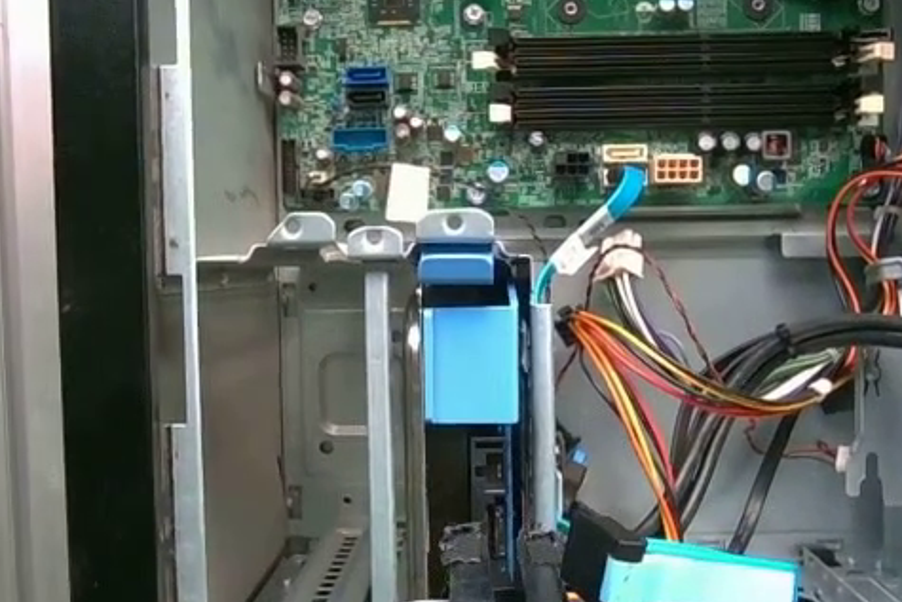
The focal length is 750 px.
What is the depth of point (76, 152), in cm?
15.2
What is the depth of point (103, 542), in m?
0.15
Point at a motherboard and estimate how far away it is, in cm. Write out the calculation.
Position in the image: (525, 14)
Edges: (278, 18), (883, 18)
Size in pixels = 883 − 278 = 605 px
True size ≈ 24.4 cm
Distance from the camera = focal length × true size ÷ size in pixels = 750 × 24.4 ÷ 605 = 30.2 cm
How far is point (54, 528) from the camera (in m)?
0.34
